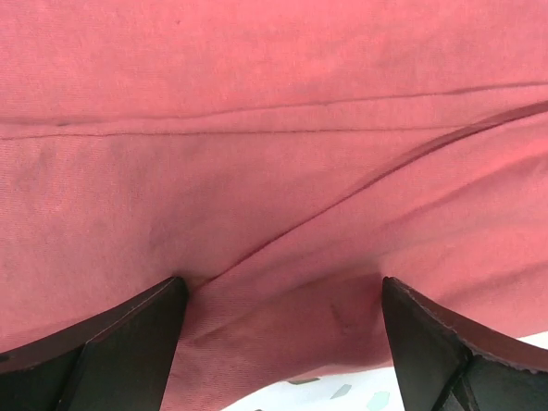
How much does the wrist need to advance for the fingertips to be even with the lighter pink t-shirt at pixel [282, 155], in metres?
Only counting the approach direction, the lighter pink t-shirt is forward of the fingertip plane by 0.032 meters.
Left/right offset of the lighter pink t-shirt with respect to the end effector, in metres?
The left/right gap between the gripper fingers and the lighter pink t-shirt measures 0.001 meters to the right.
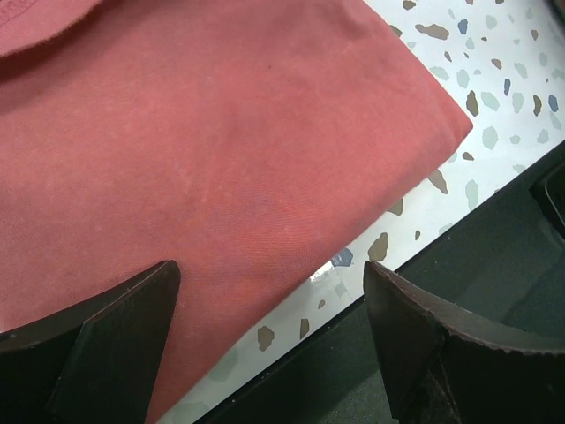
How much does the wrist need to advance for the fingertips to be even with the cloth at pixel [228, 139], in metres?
Only counting the approach direction, the cloth is forward of the fingertip plane by 0.053 meters.
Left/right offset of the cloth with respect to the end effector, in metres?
The left/right gap between the gripper fingers and the cloth measures 0.019 meters to the left.
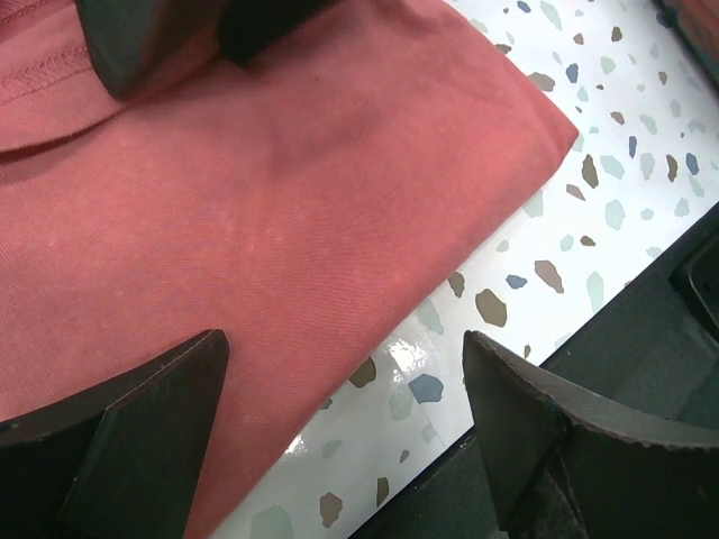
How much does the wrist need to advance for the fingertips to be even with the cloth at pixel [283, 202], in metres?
Only counting the approach direction, the cloth at pixel [283, 202] is forward of the fingertip plane by 0.045 meters.
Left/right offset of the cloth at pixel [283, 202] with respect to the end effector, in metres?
The left/right gap between the gripper fingers and the cloth at pixel [283, 202] measures 0.022 meters to the left.
